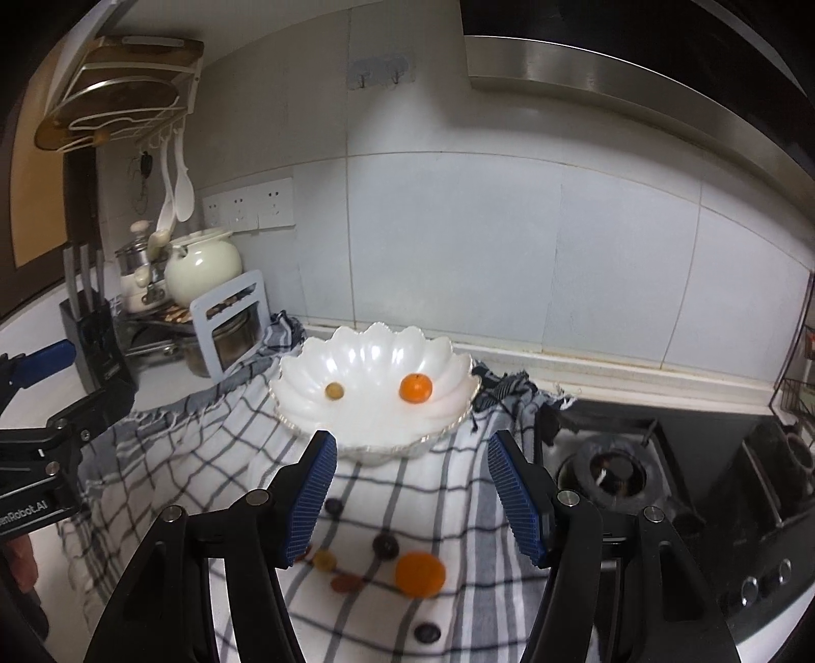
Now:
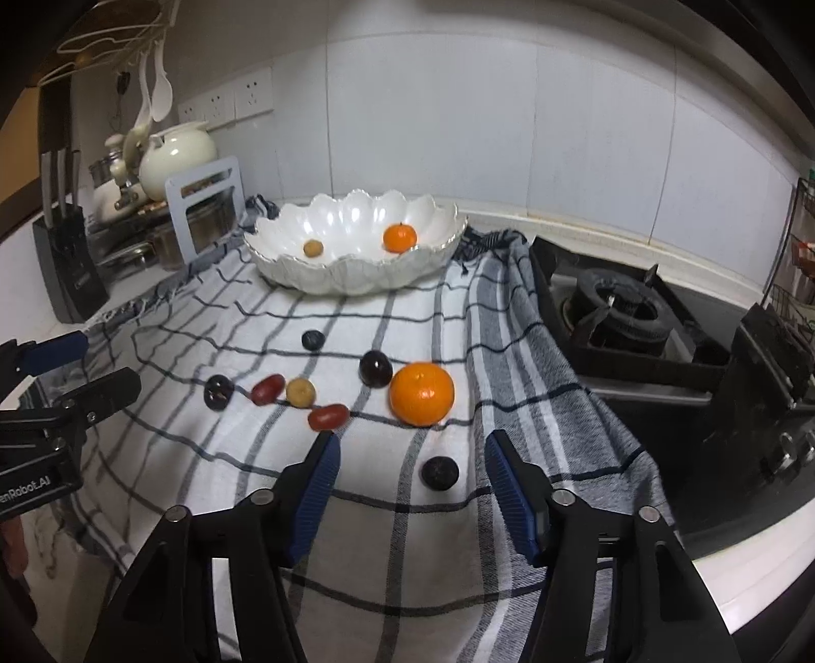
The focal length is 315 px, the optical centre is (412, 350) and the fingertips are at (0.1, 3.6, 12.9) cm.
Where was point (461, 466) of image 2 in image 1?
[444, 627]
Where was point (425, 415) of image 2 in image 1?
[421, 589]
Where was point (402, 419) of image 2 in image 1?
[403, 589]
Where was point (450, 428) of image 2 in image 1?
[439, 599]
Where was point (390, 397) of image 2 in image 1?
[395, 575]
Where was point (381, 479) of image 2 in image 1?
[384, 632]
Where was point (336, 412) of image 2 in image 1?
[352, 579]
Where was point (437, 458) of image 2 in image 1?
[426, 624]
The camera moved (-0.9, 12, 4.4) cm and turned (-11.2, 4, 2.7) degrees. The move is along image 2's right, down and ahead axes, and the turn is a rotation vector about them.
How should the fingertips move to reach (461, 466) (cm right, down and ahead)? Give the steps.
In image 1: (444, 627)
Lens distortion: too large to triangulate
Depth ≈ 18.9 cm
Right of the camera ≈ 3.2 cm
Down from the camera ≈ 7.3 cm
Offset = (right, down, depth) - fingertips = (3.2, 7.3, 18.9) - (0.1, 3.6, 12.9) = (3.1, 3.7, 6.0) cm
Would the fingertips close on that exact spot? no
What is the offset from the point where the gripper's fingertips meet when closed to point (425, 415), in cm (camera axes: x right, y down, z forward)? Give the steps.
In image 1: (421, 589)
Lens distortion: too large to triangulate
Depth ≈ 20.1 cm
Right of the camera = (x - centre x) * depth / focal length = (425 - 412) * 20.1 / 315 = 0.8 cm
Down from the camera = (y - centre y) * depth / focal length = (415 - 350) * 20.1 / 315 = 4.1 cm
Offset = (right, down, depth) - fingertips = (0.8, 4.1, 20.1) - (0.1, 3.6, 12.9) = (0.7, 0.5, 7.2) cm
Would the fingertips close on that exact spot? no
